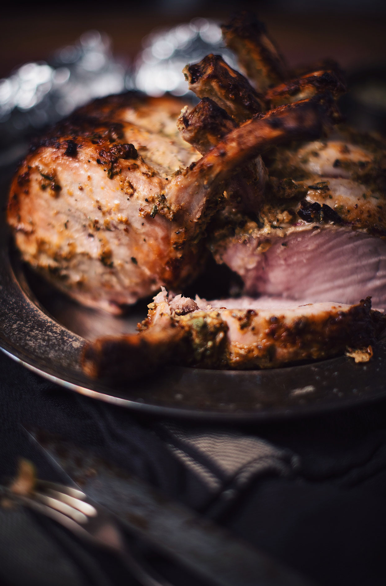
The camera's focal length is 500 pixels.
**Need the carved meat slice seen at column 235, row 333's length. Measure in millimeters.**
180

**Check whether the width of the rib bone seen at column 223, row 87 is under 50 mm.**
yes

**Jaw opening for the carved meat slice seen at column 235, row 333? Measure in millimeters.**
40

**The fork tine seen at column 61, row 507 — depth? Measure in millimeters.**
256

